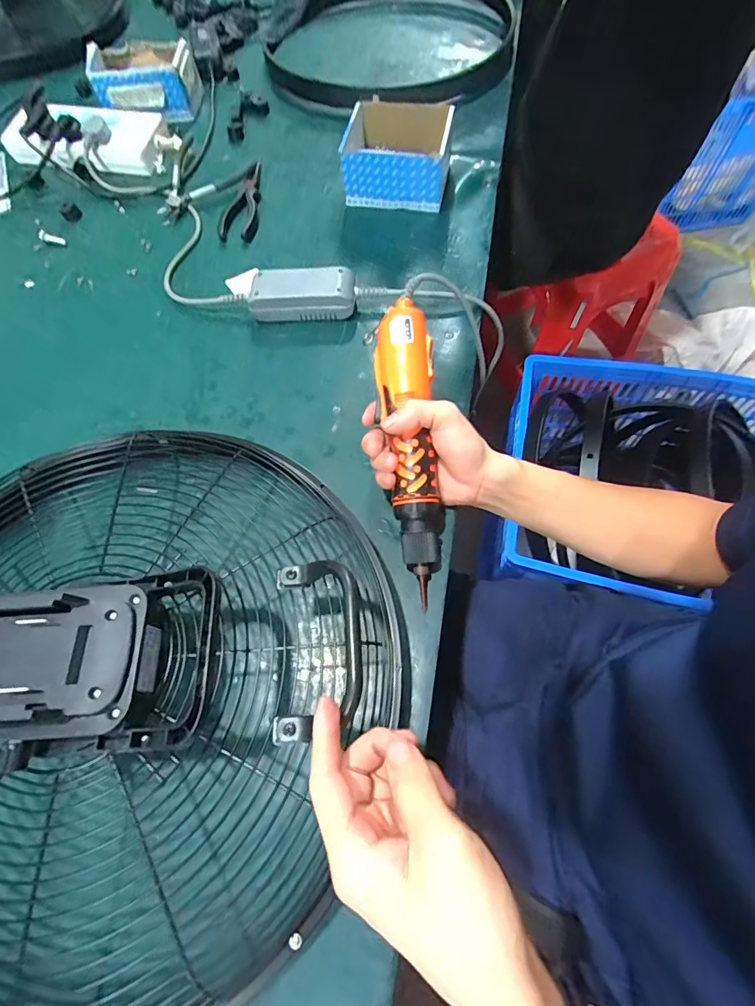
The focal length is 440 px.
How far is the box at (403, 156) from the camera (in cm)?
60.0
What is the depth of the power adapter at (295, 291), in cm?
53.1
